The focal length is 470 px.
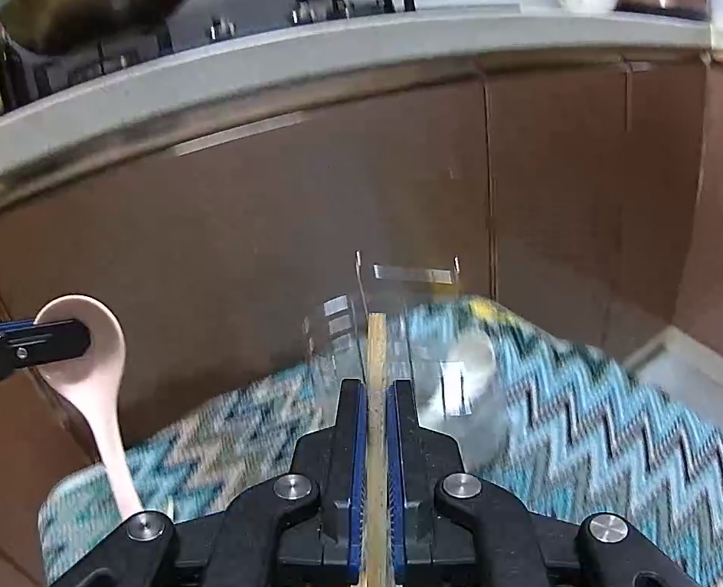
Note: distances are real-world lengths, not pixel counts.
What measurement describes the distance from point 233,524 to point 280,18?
99.4 cm

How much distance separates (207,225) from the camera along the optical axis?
1.384 feet

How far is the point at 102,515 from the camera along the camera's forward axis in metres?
0.356

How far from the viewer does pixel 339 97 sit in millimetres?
421

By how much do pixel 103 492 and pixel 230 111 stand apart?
14.88 inches

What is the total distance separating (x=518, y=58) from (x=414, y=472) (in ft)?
1.740

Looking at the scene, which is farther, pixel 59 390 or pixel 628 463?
pixel 628 463

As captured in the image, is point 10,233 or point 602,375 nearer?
point 10,233

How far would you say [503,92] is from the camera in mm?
495

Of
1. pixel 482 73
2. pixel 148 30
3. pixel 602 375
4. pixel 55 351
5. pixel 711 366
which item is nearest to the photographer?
pixel 55 351

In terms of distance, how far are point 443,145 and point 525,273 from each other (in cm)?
25.0

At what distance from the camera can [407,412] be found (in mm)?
107

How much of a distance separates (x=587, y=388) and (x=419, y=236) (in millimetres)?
249

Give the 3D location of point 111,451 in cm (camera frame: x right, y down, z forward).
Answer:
(-11.9, 7.6, 19.3)

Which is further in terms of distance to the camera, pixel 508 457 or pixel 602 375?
pixel 602 375

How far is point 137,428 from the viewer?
0.483m

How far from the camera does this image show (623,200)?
2.245ft

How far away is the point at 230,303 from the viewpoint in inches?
18.42

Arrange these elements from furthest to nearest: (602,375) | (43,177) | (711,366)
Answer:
(711,366) → (602,375) → (43,177)

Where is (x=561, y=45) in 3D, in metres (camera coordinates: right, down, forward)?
(0.247, -0.306, 0.490)

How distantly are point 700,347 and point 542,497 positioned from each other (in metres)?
0.879

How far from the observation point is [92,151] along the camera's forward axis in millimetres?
343

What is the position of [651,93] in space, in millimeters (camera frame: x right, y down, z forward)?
(469, -320, 611)
